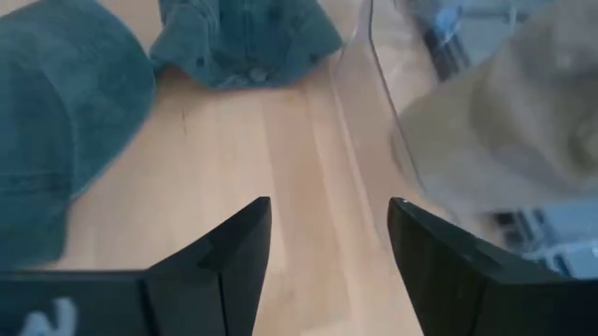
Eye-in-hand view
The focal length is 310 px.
how much do we translate the arm in the plane perpendicular to the gripper's axis to target the cap near column 244, row 43 65 mm to the left, 65 mm up
How far ahead of the fingertips is the cap near column 244, row 43, measured along the gripper's pointing direction? 232 mm
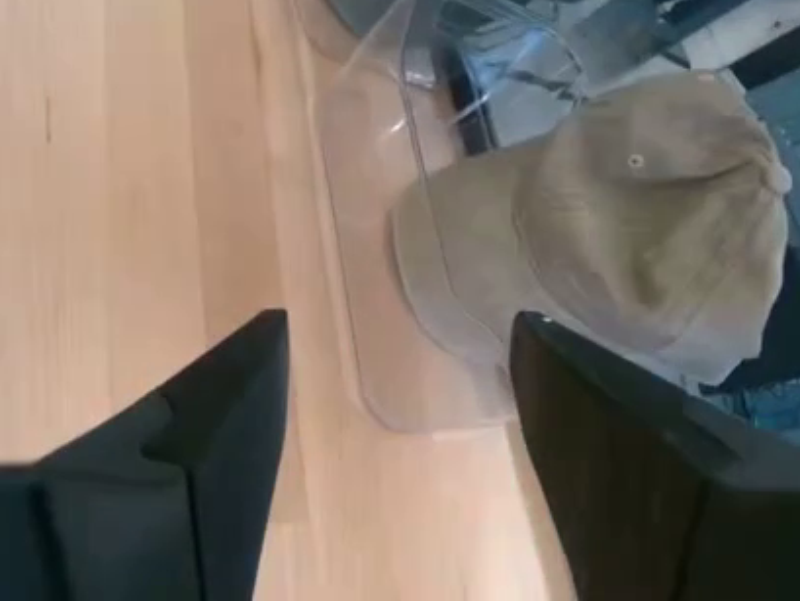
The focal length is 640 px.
How far ahead of the fingertips is the tan hat near column 605, row 228, measured along the gripper's pointing direction? 235 mm
